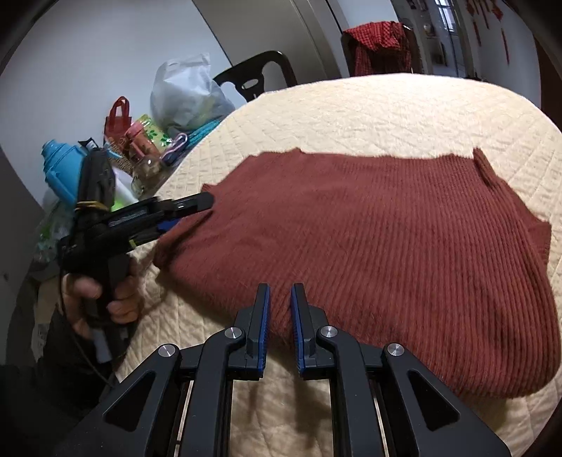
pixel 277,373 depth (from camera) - 12 cm
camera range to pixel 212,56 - 90 cm
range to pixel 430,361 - 8 cm
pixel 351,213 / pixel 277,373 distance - 12 cm
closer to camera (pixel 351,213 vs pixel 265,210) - Pixel 351,213
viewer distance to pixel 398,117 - 25 cm
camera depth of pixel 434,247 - 11 cm
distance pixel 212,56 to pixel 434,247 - 141 cm
